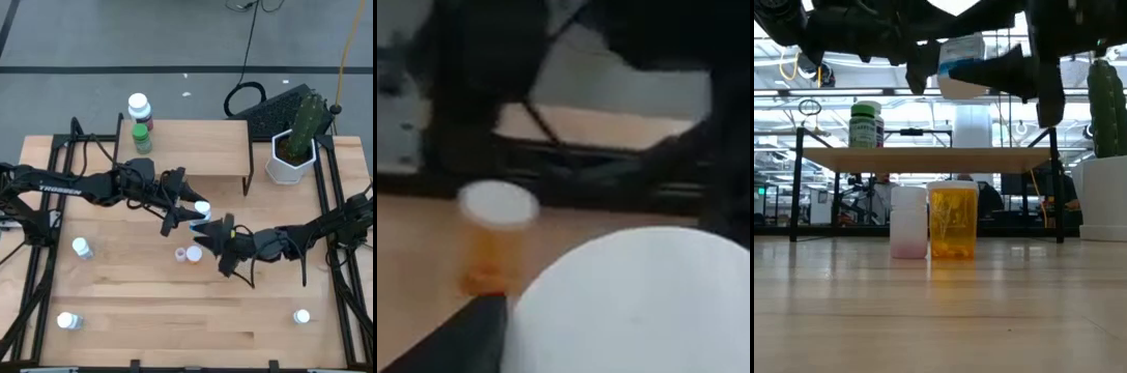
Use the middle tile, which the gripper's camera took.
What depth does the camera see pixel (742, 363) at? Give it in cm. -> 7.9 cm
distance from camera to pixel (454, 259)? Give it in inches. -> 19.1 in
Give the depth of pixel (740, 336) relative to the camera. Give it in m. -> 0.082 m
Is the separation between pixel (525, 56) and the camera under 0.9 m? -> yes
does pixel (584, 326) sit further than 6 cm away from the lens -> yes
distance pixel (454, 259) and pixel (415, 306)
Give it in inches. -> 2.1 in
